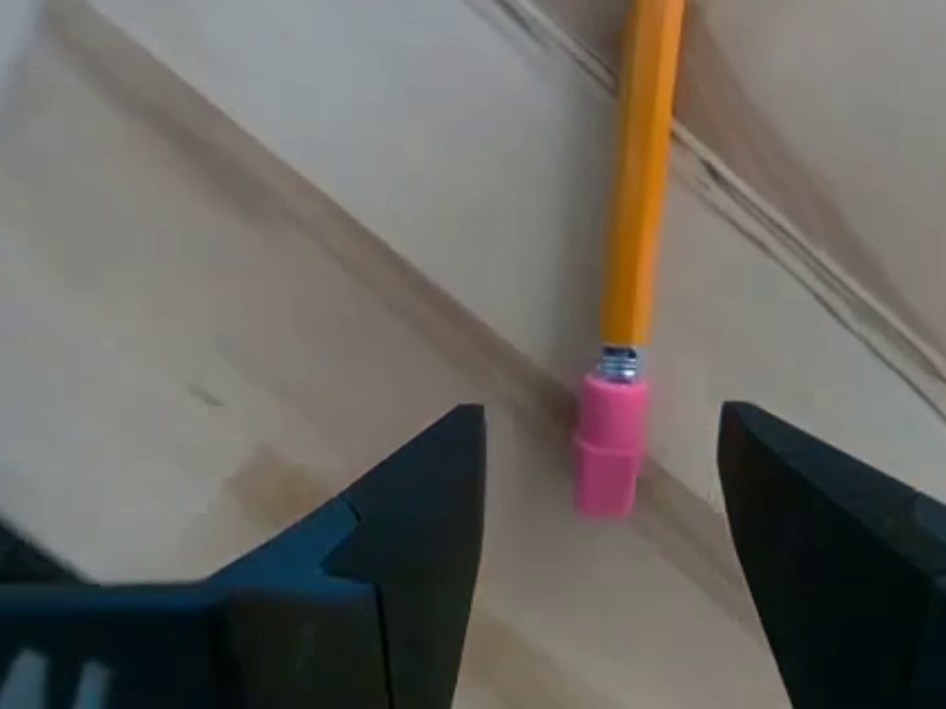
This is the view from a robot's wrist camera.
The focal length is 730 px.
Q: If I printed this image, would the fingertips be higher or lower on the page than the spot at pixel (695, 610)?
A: higher
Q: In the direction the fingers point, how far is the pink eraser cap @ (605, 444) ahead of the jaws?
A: 0.6 centimeters
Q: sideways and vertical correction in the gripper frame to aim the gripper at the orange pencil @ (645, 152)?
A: 0.4 centimeters right and 4.0 centimeters up
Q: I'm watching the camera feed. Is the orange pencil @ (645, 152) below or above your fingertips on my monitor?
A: above
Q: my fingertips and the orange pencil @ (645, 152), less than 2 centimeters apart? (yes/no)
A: no
